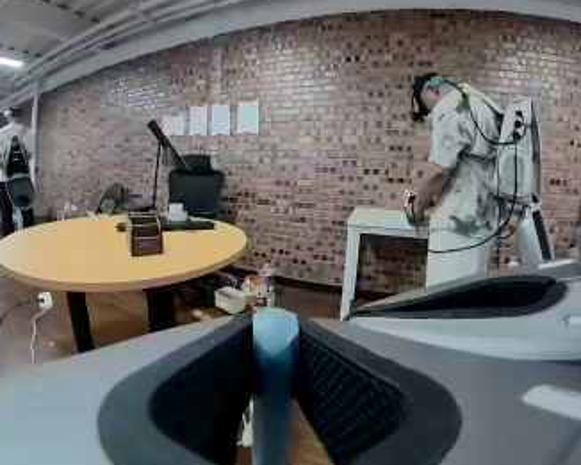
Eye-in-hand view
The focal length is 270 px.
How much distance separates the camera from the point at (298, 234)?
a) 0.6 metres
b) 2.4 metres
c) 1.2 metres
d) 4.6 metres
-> b) 2.4 metres
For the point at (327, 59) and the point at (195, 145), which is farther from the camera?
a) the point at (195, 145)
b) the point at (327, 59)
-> a) the point at (195, 145)
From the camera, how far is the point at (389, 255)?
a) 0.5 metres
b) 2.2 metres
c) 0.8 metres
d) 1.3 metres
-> b) 2.2 metres
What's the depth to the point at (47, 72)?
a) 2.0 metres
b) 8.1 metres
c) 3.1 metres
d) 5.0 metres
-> c) 3.1 metres
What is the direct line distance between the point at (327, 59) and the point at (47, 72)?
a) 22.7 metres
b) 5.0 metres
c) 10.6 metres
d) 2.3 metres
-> b) 5.0 metres
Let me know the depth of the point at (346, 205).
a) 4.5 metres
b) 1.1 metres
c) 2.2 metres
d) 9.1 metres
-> c) 2.2 metres
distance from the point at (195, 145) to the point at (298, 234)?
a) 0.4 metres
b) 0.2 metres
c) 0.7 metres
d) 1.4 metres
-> d) 1.4 metres
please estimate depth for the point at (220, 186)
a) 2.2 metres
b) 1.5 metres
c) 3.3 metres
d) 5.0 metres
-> a) 2.2 metres
